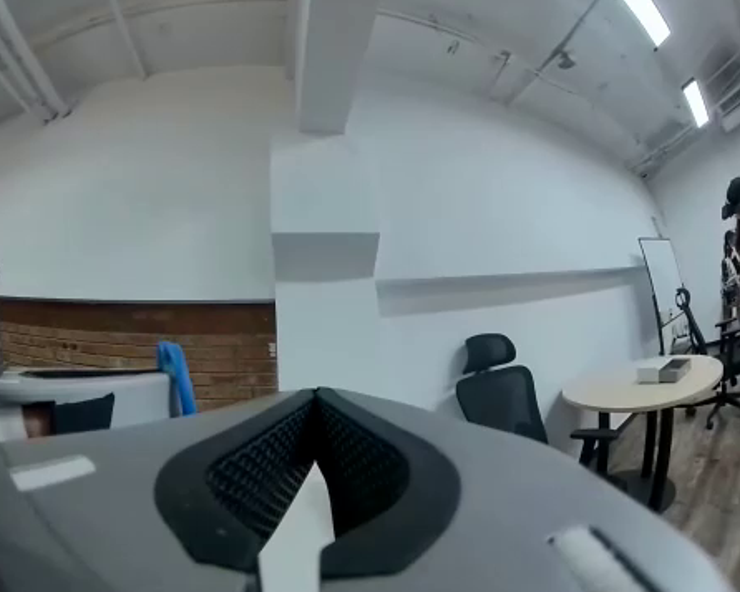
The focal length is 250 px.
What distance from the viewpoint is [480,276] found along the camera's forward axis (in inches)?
50.06

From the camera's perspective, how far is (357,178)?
3.167 feet

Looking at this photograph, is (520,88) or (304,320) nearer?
(304,320)

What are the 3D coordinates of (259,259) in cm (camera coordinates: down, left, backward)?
(-15.1, 46.5, -98.4)

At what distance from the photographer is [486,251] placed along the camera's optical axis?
1324 millimetres

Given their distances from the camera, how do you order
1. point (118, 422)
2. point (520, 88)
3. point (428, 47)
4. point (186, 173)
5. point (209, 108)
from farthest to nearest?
point (520, 88) > point (428, 47) > point (209, 108) > point (186, 173) > point (118, 422)

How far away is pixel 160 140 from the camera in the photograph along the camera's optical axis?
92.4cm

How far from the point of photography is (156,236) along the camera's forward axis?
85.4cm

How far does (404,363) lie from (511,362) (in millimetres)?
705

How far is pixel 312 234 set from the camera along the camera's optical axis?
0.858 metres

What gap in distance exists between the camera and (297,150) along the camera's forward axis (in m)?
0.913

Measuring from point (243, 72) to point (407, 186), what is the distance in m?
1.404

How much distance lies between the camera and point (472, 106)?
1681mm

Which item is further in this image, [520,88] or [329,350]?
[520,88]

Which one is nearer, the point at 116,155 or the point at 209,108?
the point at 116,155

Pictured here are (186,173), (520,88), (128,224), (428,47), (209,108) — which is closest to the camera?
(128,224)

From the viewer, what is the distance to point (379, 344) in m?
1.016

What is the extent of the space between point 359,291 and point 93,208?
141.9 cm

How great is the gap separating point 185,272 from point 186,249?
0.109 m

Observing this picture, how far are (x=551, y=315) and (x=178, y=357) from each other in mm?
2023

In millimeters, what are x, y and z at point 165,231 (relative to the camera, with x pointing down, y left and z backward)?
(-279, 914, -870)

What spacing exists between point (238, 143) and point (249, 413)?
1.453 m

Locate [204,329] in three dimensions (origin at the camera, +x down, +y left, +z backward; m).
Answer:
(0.167, 0.733, -0.978)
